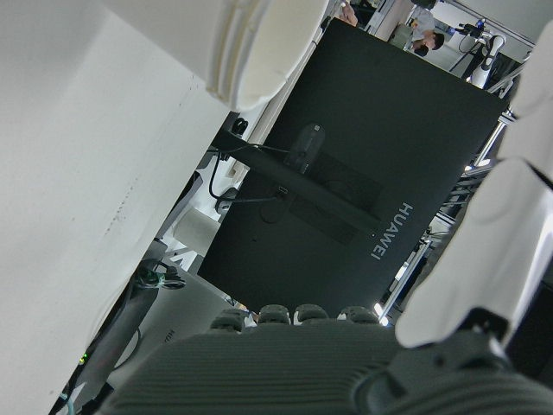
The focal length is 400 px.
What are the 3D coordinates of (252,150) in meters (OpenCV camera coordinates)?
(-0.038, -0.091, 0.611)

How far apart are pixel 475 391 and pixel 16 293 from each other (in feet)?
1.104

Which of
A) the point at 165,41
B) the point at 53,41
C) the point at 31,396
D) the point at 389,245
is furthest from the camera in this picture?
the point at 389,245

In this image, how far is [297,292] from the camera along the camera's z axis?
28.34 inches

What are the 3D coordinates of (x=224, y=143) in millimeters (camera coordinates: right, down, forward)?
(-81, -101, 607)

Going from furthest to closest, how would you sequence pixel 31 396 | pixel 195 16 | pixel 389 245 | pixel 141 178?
1. pixel 389 245
2. pixel 31 396
3. pixel 141 178
4. pixel 195 16

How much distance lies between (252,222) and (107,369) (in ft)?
1.326

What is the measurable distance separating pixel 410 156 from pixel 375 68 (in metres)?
0.157

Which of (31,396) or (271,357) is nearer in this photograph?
(271,357)

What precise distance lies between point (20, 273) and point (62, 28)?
0.607 feet

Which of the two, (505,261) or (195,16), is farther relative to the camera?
(195,16)

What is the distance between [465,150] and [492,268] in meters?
0.623

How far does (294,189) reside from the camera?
618 millimetres

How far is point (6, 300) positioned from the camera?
301 mm

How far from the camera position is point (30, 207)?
26.8cm

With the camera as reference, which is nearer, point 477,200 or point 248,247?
point 477,200

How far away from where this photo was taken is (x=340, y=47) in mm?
673

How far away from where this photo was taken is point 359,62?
0.668 m

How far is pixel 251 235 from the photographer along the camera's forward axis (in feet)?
2.402

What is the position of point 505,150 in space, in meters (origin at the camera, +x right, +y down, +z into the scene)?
(0.053, -0.014, 0.093)

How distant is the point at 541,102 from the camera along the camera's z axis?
0.099m

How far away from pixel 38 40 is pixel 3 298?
0.198 metres

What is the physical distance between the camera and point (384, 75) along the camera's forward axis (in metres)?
0.660
